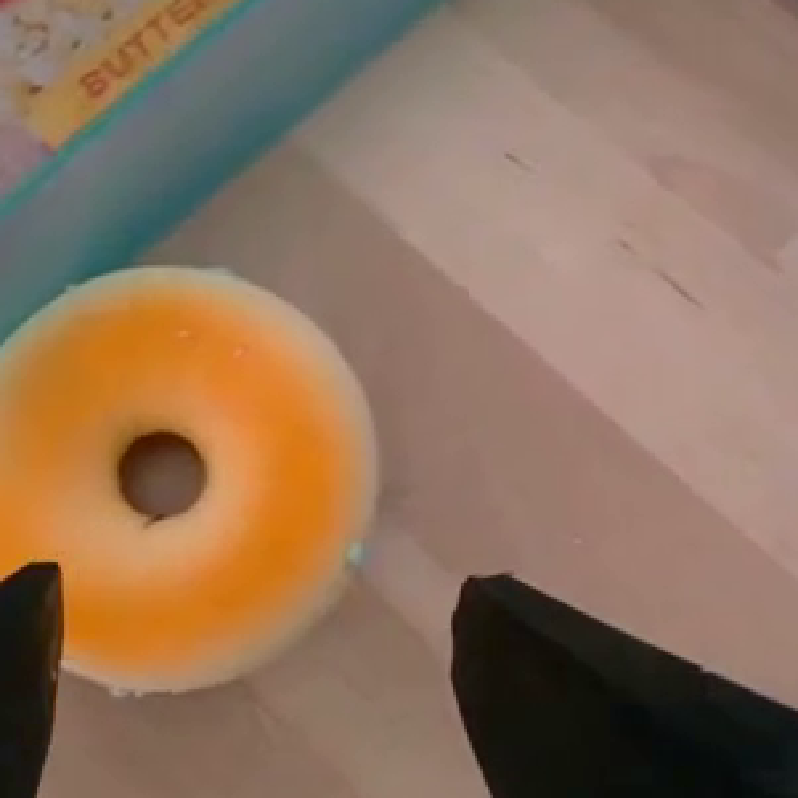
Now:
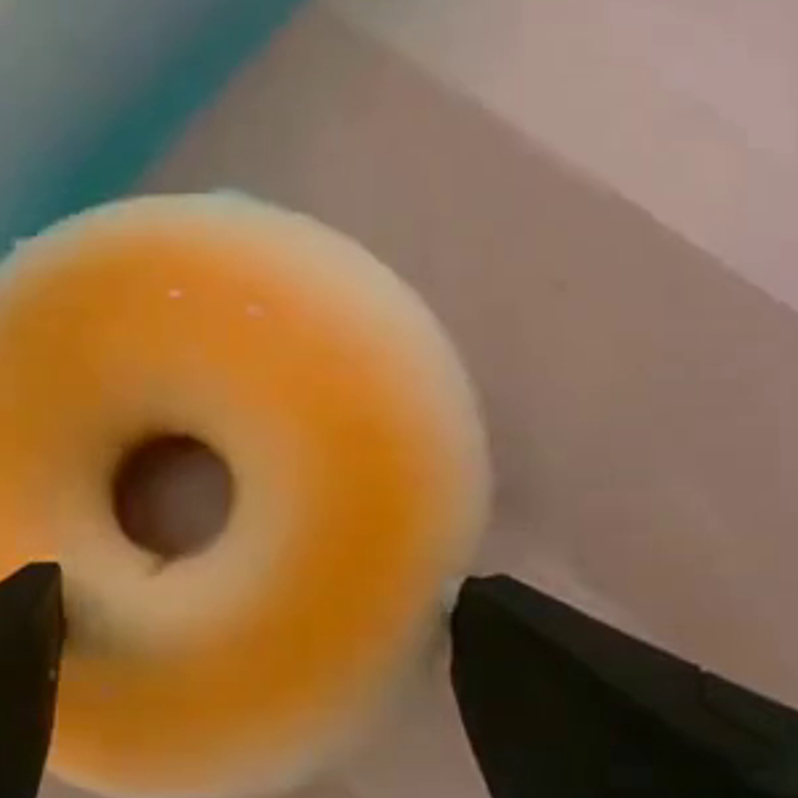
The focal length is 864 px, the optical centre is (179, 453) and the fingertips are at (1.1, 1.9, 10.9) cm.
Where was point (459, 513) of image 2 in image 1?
[362, 499]
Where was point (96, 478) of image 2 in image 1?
[108, 460]
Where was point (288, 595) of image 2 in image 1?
[239, 549]
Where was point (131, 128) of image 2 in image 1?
[156, 215]
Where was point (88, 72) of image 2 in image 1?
[145, 179]
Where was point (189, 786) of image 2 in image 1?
[157, 677]
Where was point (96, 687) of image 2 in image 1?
[97, 606]
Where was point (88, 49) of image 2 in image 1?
[149, 165]
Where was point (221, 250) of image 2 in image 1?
[221, 310]
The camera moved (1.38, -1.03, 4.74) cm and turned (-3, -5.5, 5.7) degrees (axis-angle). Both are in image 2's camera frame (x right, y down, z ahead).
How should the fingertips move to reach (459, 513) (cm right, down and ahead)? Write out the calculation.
Same point in image 1: (362, 499)
Lens distortion: small
With the camera's turn undone = (362, 499) rotated by (3, 5.5, -5.7) degrees = (452, 431)
Shift in y = 431 - 513 = -82 px
Pixels from centre = 431 - 453 = -22 px
Depth = (focal length * move down - pixels from centre * move ahead) / shift = (864 * (-1.03) - (-22) * 4.74) / (-82) = (-889.92 - (-104.28)) / (-82) = -785.64 / (-82) = 9.6 cm
Right of the camera = (x - centre x) * depth / focal length = (459 - 179) * 9.6 / 864 = 3.1 cm
Down from the camera = (y - centre y) * depth / focal length = (513 - 453) * 9.6 / 864 = 0.7 cm
Offset = (right, down, depth) - fingertips = (3.1, 0.7, 9.6) - (1.1, 1.9, 10.9) = (2.0, -1.2, -1.3) cm
If I closed now, would that point be between the fingertips? maybe
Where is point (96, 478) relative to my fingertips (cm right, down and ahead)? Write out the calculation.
Same point in image 1: (108, 460)
Lens distortion: small
With the camera's turn undone = (108, 460) rotated by (3, 5.5, -5.7) degrees = (190, 418)
Shift in x = 190 - 96 = 94 px
Pixels from centre = 190 - 179 = 11 px
Depth = (focal length * move right - pixels from centre * move ahead) / shift = (864 * 1.38 - 11 * 4.74) / 94 = (1192.32 - 52.14) / 94 = 1140.18 / 94 = 12.1 cm
Right of the camera = (x - centre x) * depth / focal length = (96 - 179) * 12.1 / 864 = -1.2 cm
Down from the camera = (y - centre y) * depth / focal length = (478 - 453) * 12.1 / 864 = 0.4 cm
Offset = (right, down, depth) - fingertips = (-1.2, 0.4, 12.1) - (1.1, 1.9, 10.9) = (-2.3, -1.5, 1.2) cm
If I closed now, would that point be between the fingertips? no
